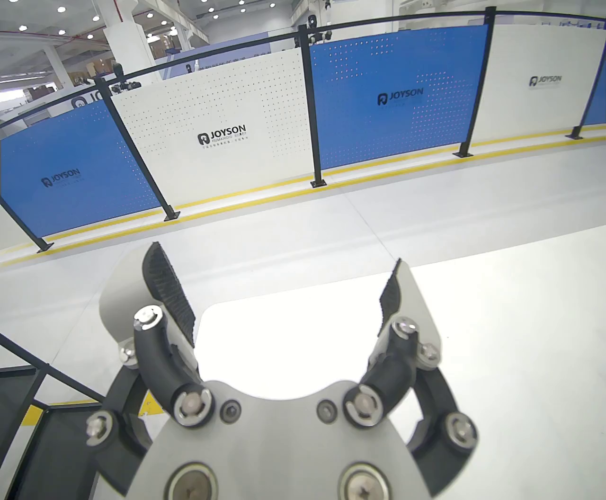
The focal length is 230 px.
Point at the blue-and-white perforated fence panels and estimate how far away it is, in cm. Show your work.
Location: (354, 132)
Edge pixels: (394, 32), (411, 151)
Span in pixels = √((411 - 394)² + (151 - 32)²) = 120 px
Physical span ≈ 91.9 cm
Distance = focal length · physical span / span in pixels = 230 · 91.9 / 120 = 176.1 cm
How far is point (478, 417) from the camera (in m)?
0.265
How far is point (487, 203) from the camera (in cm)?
150.7
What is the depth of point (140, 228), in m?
2.064
